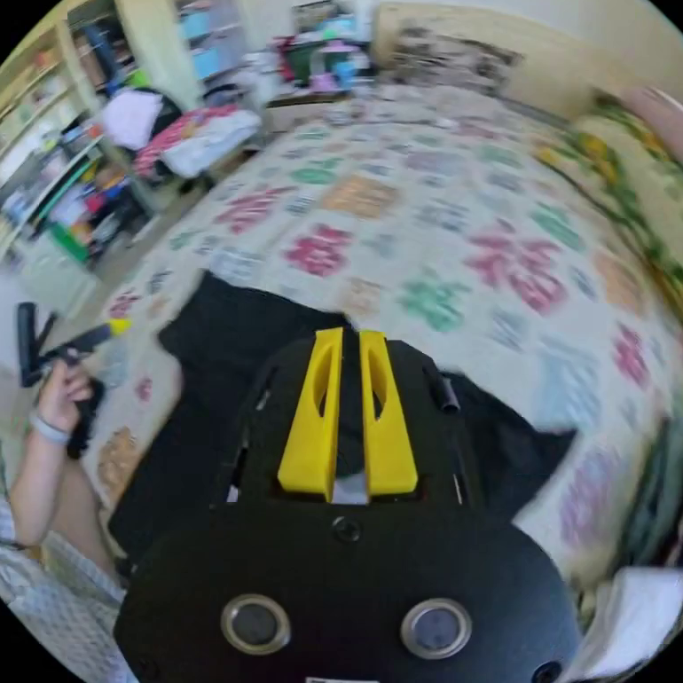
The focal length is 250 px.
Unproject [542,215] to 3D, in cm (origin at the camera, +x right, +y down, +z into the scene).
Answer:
(50.7, -32.4, 46.3)

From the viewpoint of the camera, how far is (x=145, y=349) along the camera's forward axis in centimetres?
47.7

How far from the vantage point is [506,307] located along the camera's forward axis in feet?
1.246

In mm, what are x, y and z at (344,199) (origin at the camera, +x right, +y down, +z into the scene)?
(4, -355, 570)

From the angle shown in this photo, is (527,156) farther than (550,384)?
Yes

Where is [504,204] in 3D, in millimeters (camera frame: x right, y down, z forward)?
(403, -345, 492)

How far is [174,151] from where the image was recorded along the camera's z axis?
2.695 feet

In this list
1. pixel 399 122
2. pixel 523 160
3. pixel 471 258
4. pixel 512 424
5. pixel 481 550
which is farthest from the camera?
pixel 399 122

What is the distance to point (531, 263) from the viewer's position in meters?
0.409

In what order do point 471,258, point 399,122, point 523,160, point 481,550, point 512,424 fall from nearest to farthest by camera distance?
point 481,550, point 512,424, point 471,258, point 523,160, point 399,122

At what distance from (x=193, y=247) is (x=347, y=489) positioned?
0.682 meters

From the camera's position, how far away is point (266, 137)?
147.7cm

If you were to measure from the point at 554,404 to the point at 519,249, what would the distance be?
323 millimetres

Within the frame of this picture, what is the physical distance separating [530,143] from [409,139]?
0.529 meters

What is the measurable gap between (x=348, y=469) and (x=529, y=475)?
0.839 feet

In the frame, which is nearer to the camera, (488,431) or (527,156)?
(488,431)

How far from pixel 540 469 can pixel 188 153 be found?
5.089ft

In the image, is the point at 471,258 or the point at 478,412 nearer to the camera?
the point at 478,412

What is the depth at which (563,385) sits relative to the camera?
0.307 m

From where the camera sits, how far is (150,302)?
1.767 feet

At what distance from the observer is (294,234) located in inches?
21.10

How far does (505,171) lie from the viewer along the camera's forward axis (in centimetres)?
55.6

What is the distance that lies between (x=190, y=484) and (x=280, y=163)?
0.945 metres
